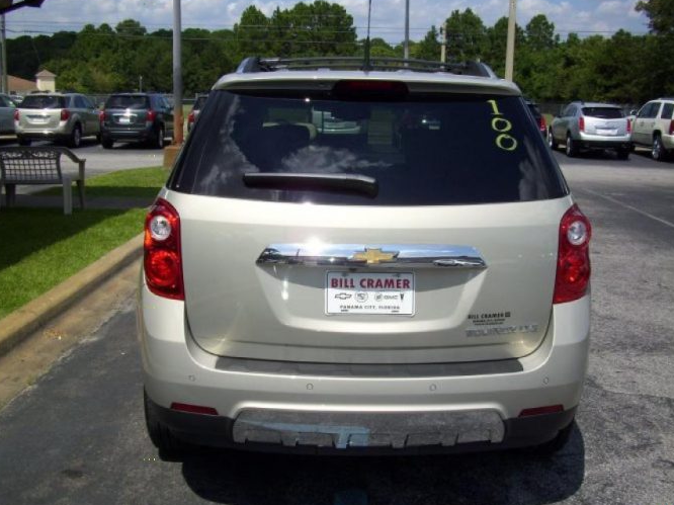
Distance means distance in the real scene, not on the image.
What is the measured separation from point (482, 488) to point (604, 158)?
25.3m

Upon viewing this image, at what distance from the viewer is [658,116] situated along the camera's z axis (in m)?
27.0

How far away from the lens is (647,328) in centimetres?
655

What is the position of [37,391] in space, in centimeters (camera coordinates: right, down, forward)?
(-184, 85, 494)

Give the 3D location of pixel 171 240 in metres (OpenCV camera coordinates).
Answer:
(-0.67, -0.05, 3.25)

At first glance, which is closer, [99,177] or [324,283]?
[324,283]

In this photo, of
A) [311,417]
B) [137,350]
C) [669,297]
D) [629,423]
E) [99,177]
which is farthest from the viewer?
[99,177]

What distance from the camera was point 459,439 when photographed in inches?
127

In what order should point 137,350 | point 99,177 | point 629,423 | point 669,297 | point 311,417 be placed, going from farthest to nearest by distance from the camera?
1. point 99,177
2. point 669,297
3. point 137,350
4. point 629,423
5. point 311,417

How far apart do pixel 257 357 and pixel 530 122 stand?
1571 millimetres

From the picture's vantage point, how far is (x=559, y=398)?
10.9 ft

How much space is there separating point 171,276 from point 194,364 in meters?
0.37

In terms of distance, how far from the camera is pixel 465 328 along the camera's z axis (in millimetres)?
3214

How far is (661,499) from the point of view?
12.0 ft

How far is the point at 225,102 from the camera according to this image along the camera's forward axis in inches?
137

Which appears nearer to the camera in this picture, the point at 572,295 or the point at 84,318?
the point at 572,295

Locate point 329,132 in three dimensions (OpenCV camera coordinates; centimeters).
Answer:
(-3, -51, 338)

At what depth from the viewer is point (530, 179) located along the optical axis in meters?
3.38

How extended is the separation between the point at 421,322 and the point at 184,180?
1137 mm

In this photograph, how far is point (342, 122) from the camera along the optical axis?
340 cm

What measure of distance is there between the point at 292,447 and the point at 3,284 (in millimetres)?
4452

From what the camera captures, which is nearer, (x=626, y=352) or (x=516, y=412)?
(x=516, y=412)

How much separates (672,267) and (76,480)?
24.3 feet
